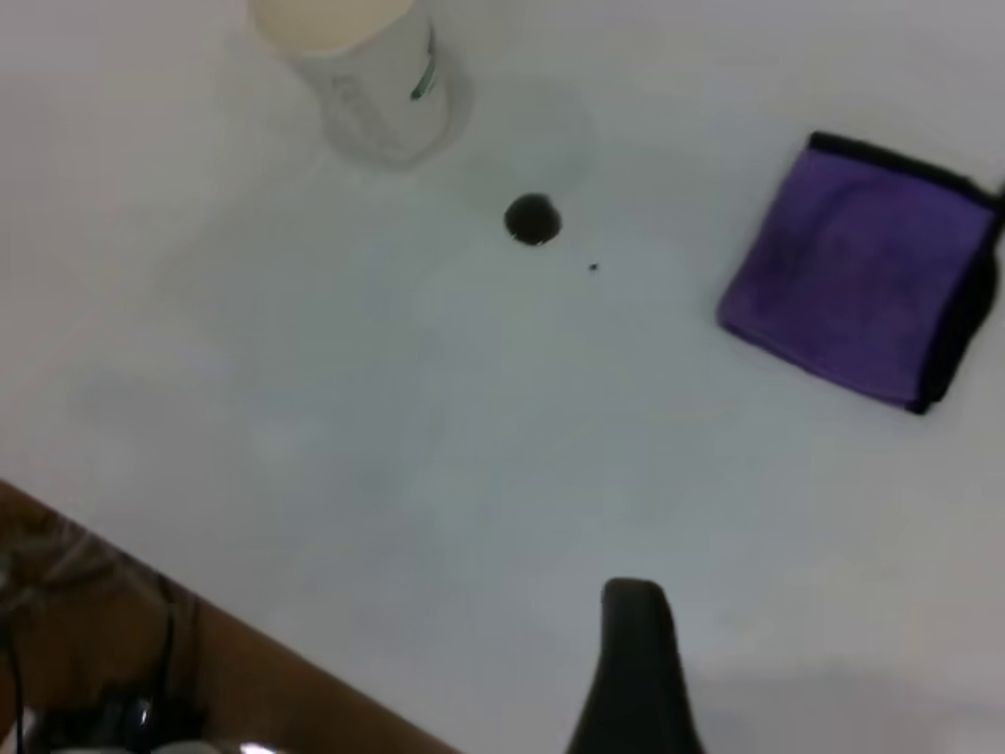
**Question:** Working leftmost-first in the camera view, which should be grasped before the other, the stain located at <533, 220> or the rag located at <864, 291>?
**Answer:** the stain

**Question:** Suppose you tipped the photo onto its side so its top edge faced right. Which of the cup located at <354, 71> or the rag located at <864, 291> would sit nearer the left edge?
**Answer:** the rag

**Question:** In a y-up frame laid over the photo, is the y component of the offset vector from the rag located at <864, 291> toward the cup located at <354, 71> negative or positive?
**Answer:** positive

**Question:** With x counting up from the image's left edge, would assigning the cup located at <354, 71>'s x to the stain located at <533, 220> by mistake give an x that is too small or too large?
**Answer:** too small

